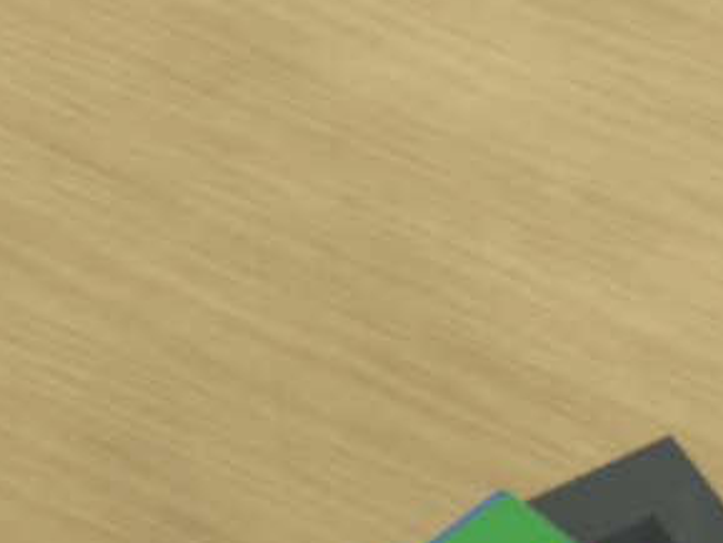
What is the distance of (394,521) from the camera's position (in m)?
0.542

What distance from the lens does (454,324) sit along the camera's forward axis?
1.868ft

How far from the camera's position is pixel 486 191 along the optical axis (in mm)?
589

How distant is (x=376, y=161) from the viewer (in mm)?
590

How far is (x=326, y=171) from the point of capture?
1.926 ft
